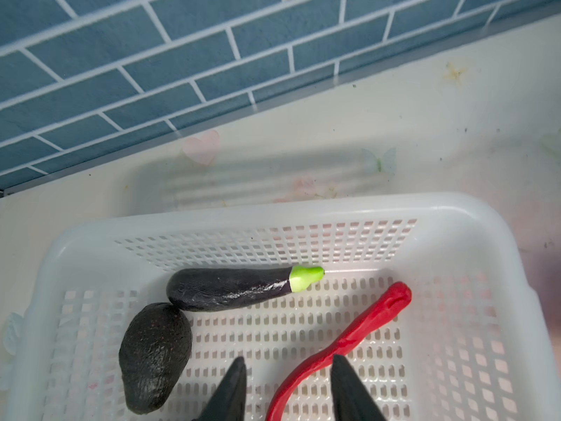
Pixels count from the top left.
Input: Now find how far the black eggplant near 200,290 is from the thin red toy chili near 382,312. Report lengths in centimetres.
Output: Approximately 17.8 centimetres.
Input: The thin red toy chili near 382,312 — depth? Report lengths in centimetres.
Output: That's 22.4 centimetres.
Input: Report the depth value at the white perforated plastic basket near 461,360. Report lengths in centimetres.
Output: Its depth is about 17.2 centimetres.
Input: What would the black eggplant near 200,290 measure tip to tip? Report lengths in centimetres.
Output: I make the black eggplant near 200,290 about 14.1 centimetres.
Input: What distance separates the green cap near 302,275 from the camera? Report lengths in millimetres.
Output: It's roughly 237 millimetres from the lens.
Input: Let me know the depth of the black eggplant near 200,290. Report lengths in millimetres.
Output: Estimated at 233 millimetres.
